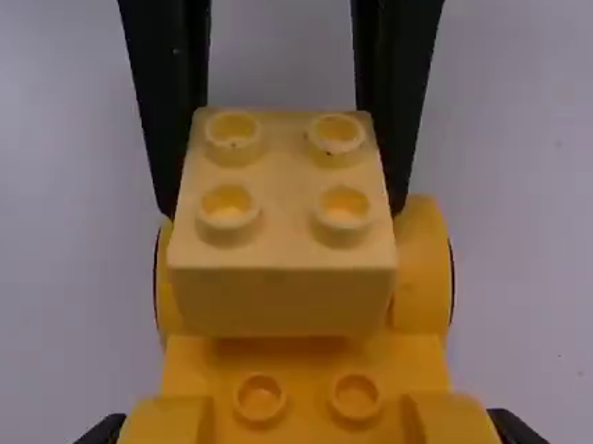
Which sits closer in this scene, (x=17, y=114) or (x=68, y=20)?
(x=17, y=114)

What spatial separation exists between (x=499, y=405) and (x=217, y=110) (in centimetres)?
8.4

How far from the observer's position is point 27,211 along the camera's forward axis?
15.5cm

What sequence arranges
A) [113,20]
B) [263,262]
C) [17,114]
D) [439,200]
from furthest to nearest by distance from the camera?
[113,20] > [17,114] > [439,200] > [263,262]

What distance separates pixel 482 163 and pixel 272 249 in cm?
10.9

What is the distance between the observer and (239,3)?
0.813 feet

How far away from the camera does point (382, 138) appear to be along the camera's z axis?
0.100 meters

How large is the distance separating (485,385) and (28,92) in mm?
178

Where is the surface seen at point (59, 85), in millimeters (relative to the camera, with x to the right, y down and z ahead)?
(-86, -49, 201)

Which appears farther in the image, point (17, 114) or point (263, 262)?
point (17, 114)

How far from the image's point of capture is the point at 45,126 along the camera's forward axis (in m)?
0.182

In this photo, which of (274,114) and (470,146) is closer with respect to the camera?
(274,114)

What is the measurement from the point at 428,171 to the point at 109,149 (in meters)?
0.100

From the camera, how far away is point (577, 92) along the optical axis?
0.654 ft

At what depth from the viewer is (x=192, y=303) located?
87 mm

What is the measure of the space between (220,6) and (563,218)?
0.567 ft

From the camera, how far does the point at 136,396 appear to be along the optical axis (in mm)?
115

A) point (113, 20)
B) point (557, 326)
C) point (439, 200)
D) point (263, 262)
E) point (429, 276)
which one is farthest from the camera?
point (113, 20)

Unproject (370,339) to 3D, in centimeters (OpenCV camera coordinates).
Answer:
(1.4, 2.2, 10.3)

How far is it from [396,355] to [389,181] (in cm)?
3.3

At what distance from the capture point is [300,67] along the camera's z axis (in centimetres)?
21.0

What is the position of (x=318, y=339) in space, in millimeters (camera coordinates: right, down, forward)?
(4, 22, 102)

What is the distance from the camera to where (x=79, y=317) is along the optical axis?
5.11 inches
